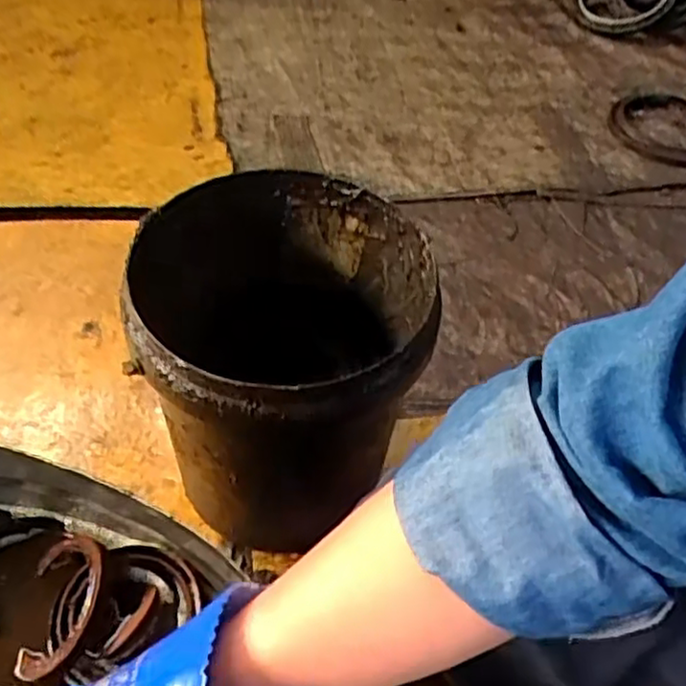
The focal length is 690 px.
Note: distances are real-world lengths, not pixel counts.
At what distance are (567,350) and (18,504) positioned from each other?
39.6cm

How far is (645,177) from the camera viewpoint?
118.6 centimetres

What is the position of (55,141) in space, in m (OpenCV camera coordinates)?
(-0.494, -0.346, 1.190)

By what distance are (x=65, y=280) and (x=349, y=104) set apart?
0.52 m

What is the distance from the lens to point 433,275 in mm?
645

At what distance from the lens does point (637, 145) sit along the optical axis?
1272mm

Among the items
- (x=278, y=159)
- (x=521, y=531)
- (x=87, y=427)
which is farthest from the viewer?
(x=278, y=159)

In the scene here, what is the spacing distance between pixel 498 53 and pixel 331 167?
15.88 inches

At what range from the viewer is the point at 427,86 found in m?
1.17

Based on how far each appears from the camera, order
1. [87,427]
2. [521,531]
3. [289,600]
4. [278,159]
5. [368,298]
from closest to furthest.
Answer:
[521,531] → [289,600] → [368,298] → [87,427] → [278,159]

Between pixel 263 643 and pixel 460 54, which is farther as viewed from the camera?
pixel 460 54

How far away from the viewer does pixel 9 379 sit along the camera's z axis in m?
0.91

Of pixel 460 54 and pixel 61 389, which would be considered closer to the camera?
pixel 61 389

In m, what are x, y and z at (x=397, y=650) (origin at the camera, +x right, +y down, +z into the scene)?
(0.023, 0.130, 0.294)

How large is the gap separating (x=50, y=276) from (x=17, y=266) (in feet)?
0.20

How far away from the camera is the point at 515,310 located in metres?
1.00

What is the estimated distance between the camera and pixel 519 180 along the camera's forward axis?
111.9 cm

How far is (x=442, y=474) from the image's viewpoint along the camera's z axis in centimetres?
29.4

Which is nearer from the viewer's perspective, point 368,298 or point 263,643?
point 263,643

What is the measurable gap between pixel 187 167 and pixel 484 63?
55.7cm

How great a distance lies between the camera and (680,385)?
0.805 feet

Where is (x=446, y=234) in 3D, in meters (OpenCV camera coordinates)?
(0.157, -0.164, 1.046)

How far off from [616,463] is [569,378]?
40 millimetres
